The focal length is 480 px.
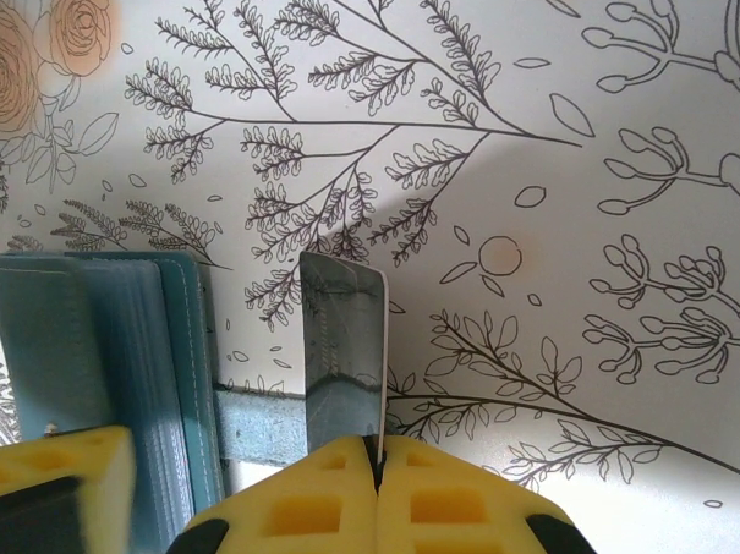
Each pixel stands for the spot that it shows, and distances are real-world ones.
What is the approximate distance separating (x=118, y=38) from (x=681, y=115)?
5.66 inches

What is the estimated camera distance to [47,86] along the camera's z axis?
0.494ft

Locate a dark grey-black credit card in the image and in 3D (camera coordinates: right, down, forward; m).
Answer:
(340, 346), at (-0.007, 0.016, 0.111)

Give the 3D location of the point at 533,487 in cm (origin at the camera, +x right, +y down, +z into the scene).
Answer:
(3.8, 4.8, 10.9)

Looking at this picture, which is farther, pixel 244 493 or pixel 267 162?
pixel 267 162

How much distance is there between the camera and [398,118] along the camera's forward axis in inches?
4.23

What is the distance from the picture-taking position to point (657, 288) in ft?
0.303

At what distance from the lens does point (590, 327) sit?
9.9cm

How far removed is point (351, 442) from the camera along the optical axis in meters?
0.087

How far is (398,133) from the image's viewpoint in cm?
10.8

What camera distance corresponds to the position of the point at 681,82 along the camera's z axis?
86 millimetres

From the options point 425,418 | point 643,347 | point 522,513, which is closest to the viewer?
point 522,513

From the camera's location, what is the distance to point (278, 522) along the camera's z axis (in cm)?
6.9

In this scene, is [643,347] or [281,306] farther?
[281,306]

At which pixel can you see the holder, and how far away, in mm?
(92, 355), 123 mm

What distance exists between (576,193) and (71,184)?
15.0cm

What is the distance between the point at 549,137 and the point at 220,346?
0.338 ft

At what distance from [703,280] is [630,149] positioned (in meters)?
0.028

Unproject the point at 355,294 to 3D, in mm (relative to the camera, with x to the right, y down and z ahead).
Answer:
(-3, 4, 106)
